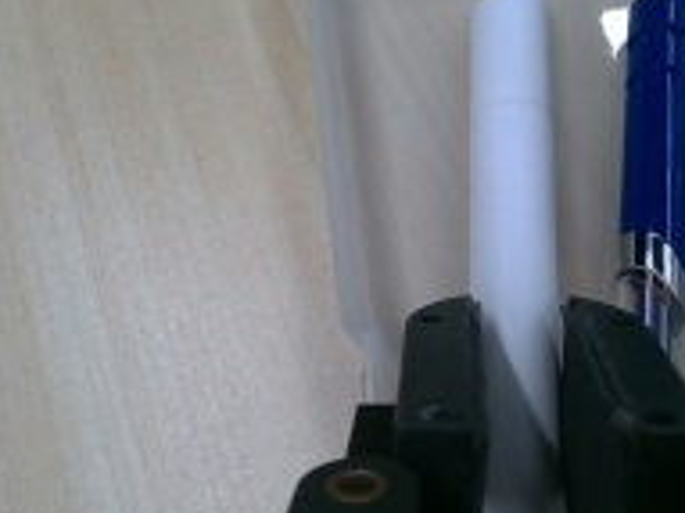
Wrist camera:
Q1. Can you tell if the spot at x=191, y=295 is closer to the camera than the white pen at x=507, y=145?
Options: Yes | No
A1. No

